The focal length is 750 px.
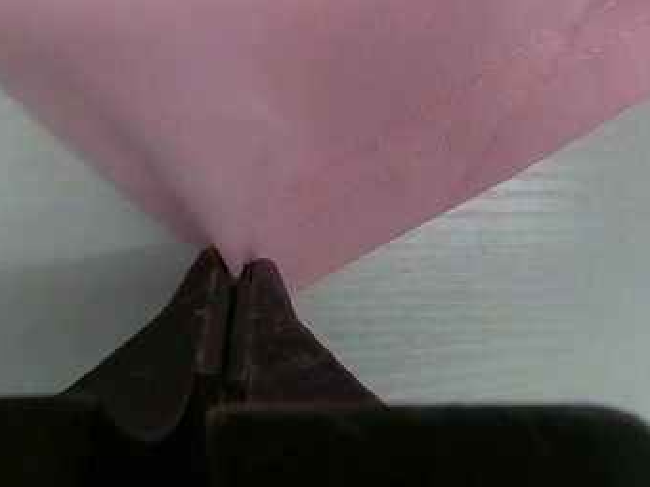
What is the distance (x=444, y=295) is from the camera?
0.559ft

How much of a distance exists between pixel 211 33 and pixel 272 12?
13 mm

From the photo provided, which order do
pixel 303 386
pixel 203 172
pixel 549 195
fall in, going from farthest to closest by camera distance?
pixel 549 195 → pixel 203 172 → pixel 303 386

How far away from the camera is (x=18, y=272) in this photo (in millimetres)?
144

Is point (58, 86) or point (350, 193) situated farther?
point (350, 193)

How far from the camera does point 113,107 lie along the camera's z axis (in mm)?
137

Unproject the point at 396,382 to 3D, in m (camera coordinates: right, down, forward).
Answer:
(0.016, 0.031, 0.174)

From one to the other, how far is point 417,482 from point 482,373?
0.151m

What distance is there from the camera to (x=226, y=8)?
137mm

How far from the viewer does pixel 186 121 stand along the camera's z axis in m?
0.141

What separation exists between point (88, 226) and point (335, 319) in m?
0.056

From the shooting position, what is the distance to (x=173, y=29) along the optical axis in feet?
0.441

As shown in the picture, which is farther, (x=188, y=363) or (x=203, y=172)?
(x=203, y=172)

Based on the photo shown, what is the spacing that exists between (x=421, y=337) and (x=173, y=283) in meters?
0.058

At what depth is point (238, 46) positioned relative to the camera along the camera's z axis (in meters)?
0.140

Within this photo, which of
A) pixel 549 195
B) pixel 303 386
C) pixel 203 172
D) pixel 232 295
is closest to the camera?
pixel 303 386

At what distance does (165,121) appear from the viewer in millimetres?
140

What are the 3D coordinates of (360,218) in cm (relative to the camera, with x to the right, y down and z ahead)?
(0.7, -0.5, 15.8)

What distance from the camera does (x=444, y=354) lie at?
175 millimetres

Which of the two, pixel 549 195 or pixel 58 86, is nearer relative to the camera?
pixel 58 86

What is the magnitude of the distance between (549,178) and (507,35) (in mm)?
35

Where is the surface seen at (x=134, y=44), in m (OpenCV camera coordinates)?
(-0.035, -0.036, 0.133)

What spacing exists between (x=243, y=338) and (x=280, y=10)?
0.227 ft
